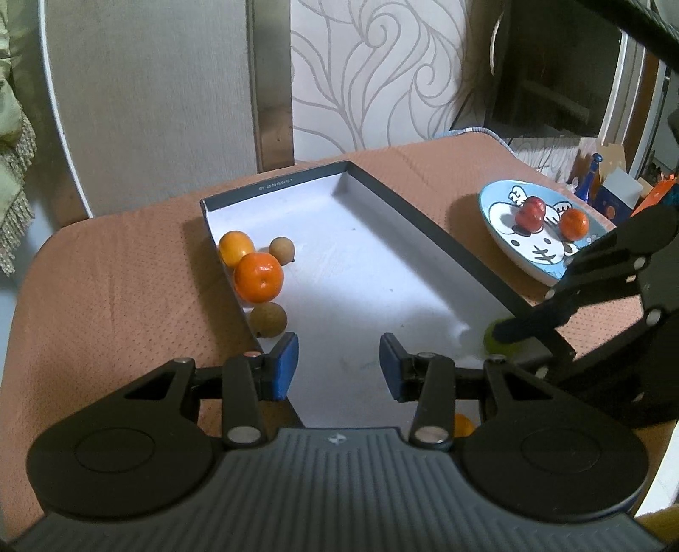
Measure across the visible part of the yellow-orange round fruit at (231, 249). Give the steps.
Physical span ≈ 3.0 cm
Endpoints: (220, 258), (248, 236)
Apparent span = √((248 - 220)² + (258 - 236)²) = 36 px
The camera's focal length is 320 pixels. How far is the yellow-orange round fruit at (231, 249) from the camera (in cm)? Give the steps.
Depth = focal length × physical span / apparent span = 320 × 3.0 / 36 = 26.7 cm
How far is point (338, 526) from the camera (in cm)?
3.5
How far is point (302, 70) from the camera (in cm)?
44.5
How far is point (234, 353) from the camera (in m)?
0.213
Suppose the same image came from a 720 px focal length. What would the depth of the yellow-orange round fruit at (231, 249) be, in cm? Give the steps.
Depth = focal length × physical span / apparent span = 720 × 3.0 / 36 = 60.0 cm
